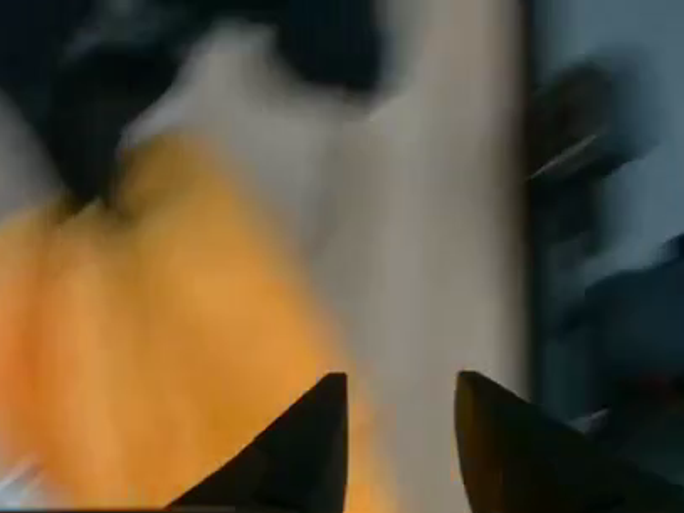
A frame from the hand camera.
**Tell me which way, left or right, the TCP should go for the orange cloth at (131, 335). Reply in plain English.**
Relative to the end effector, the orange cloth falls on the left.

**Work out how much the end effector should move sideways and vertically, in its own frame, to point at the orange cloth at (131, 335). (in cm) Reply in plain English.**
The alignment correction needed for the orange cloth at (131, 335) in gripper coordinates is 9.0 centimeters to the left and 2.2 centimeters down.

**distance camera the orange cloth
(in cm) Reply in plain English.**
The scene depth at the orange cloth is 20.0 centimeters.

